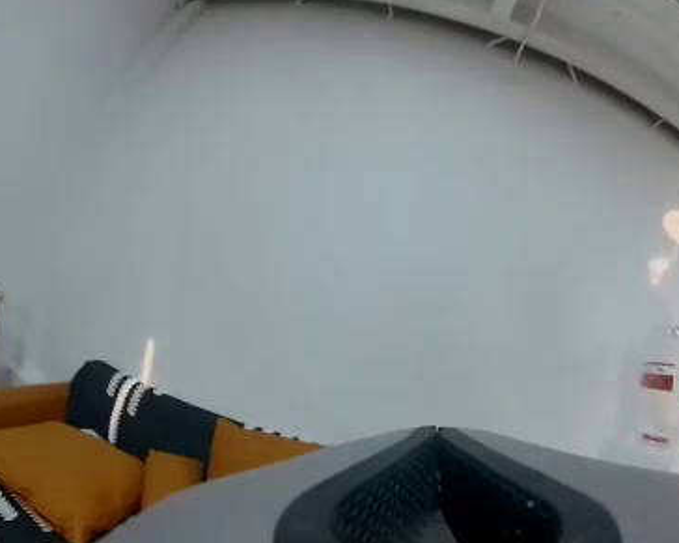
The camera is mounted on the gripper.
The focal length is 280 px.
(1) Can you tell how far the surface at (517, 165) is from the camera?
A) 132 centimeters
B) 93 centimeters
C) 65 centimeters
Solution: B
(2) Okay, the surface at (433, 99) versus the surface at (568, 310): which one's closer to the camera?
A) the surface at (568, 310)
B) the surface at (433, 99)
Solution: A
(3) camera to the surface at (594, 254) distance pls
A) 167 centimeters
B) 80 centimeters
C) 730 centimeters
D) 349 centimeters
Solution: B
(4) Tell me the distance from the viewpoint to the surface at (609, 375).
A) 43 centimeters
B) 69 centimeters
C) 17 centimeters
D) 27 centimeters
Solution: B
